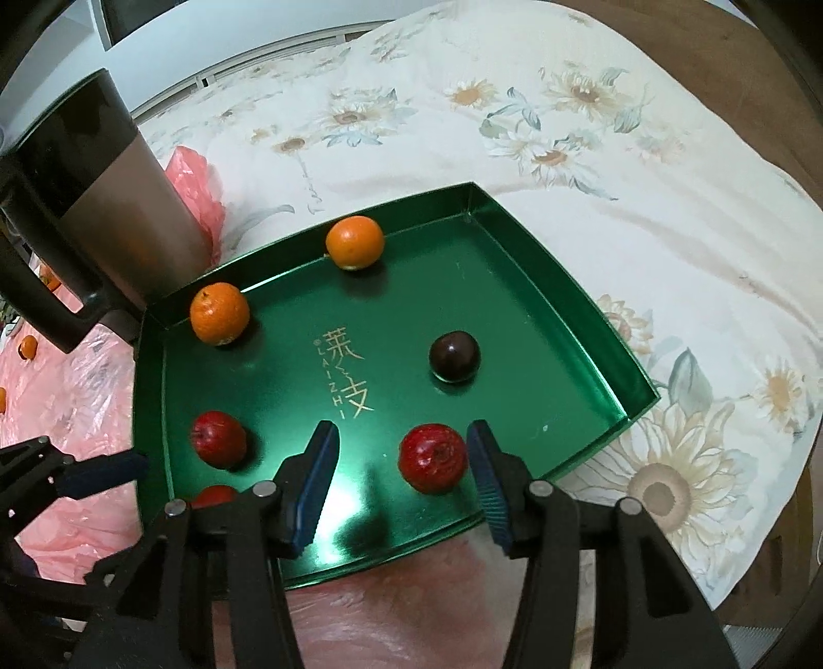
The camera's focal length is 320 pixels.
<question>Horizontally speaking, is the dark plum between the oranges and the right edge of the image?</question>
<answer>Yes</answer>
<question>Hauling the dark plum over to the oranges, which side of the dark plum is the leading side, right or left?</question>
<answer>Left</answer>
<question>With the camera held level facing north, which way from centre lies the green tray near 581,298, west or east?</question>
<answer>East</answer>
